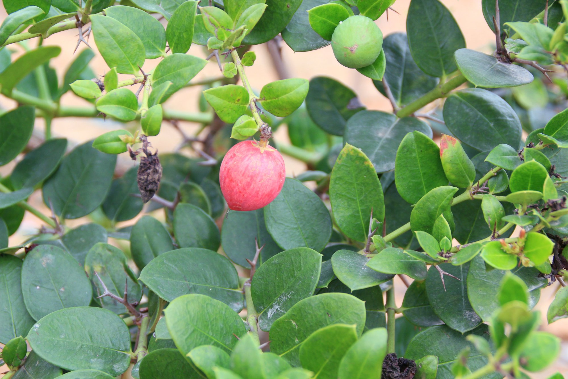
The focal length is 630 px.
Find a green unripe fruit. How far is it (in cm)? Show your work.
Location: (356, 41)
Edges: (344, 65), (369, 18)
Size in the image = √((369 - 344)² + (65 - 18)²) = 53 px
True size ≈ 1.7 cm
Depth = focal length · true size / size in the image = 630 · 1.7 / 53 = 20.2 cm
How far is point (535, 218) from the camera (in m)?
0.194
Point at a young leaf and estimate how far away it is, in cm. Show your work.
Location: (81, 336)
Edges: (30, 331), (130, 346)
Size in the image = √((130 - 30)² + (346 - 331)²) = 101 px
True size ≈ 3.5 cm
Depth = focal length · true size / size in the image = 630 · 3.5 / 101 = 21.8 cm
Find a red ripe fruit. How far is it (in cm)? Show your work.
Location: (251, 176)
Edges: (233, 209), (267, 145)
Size in the image = √((267 - 233)² + (209 - 145)²) = 72 px
True size ≈ 2.4 cm
Depth = focal length · true size / size in the image = 630 · 2.4 / 72 = 21.0 cm
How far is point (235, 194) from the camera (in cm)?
20.5
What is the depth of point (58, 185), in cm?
31.5
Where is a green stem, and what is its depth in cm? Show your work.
Location: (247, 87)
Edges: (233, 50), (260, 126)
Size in the image = √((260 - 233)² + (126 - 50)²) = 81 px
True size ≈ 2.6 cm
Depth = focal length · true size / size in the image = 630 · 2.6 / 81 = 20.2 cm
